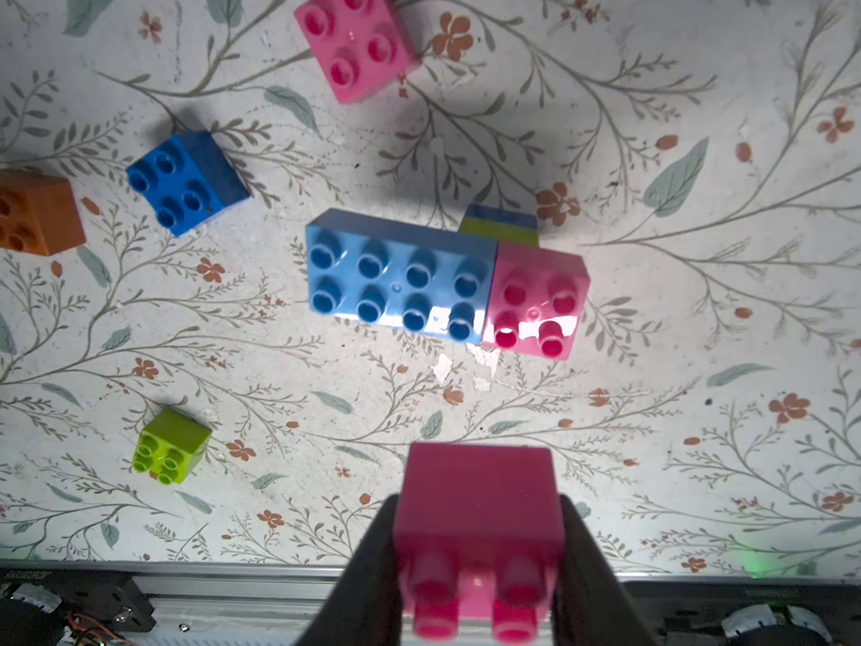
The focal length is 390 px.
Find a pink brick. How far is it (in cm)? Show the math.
Position in the image: (477, 524)
Endpoints: (393, 540), (563, 548)
Apparent size = sqrt((563 - 393)^2 + (548 - 540)^2) = 170 px
Physical size: about 3.2 cm
Depth = focal length * physical size / apparent size = 390 * 3.2 / 170 = 7.3 cm
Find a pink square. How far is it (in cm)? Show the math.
Position in the image: (348, 19)
Endpoints: (314, 56), (397, 13)
Apparent size = sqrt((397 - 314)^2 + (56 - 13)^2) = 93 px
Physical size: about 3.3 cm
Depth = focal length * physical size / apparent size = 390 * 3.3 / 93 = 13.8 cm
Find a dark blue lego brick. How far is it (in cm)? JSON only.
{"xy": [184, 177], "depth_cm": 16.7}
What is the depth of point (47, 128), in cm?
18.3
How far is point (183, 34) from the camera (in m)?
0.162
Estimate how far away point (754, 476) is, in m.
0.232
